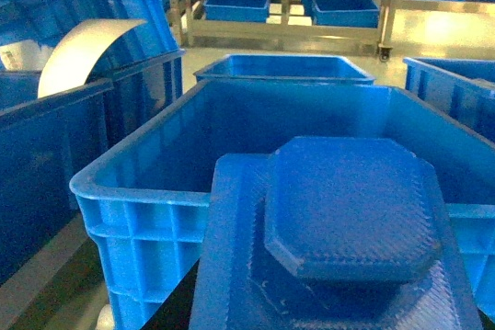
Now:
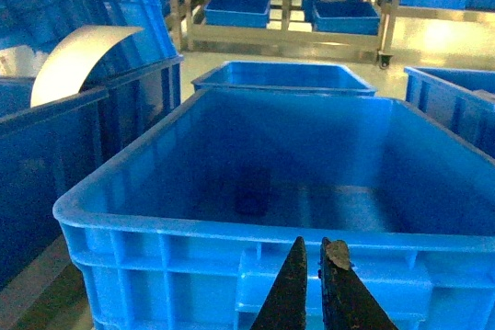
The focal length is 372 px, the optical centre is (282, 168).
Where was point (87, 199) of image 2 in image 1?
[100, 176]
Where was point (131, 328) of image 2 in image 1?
[144, 297]
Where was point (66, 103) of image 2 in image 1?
[73, 94]
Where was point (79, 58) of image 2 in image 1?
[84, 50]
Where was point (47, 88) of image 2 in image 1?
[53, 80]
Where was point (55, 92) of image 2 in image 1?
[62, 84]
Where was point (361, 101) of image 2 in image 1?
[360, 89]
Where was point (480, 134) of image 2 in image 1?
[478, 119]
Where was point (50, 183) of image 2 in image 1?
[58, 172]
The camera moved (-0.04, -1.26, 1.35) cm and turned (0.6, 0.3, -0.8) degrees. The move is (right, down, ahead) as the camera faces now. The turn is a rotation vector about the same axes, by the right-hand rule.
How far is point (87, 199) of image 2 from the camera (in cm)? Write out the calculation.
Match in image 1: (100, 176)
Lens distortion: small
Without the rotation = (100, 176) rotated by (-0.6, -0.3, 0.8) degrees = (97, 177)
Shift in y = 177 - 199 = -22 px
Pixels from centre = 177 - 168 = 9 px
Depth = (focal length * move down - pixels from centre * move ahead) / shift = (372 * (-1.26) - 9 * 1.35) / (-22) = (-468.72 - 12.15) / (-22) = -480.87 / (-22) = 21.9 cm
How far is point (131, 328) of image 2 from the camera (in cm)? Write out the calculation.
Match in image 1: (144, 297)
Lens distortion: small
Without the rotation = (144, 297) rotated by (-0.6, -0.3, 0.8) degrees = (139, 300)
Shift in y = 300 - 328 = -28 px
Pixels from centre = 300 - 168 = 132 px
Depth = (focal length * move down - pixels from centre * move ahead) / shift = (372 * (-1.26) - 132 * 1.35) / (-28) = (-468.72 - 178.2) / (-28) = -646.92 / (-28) = 23.1 cm
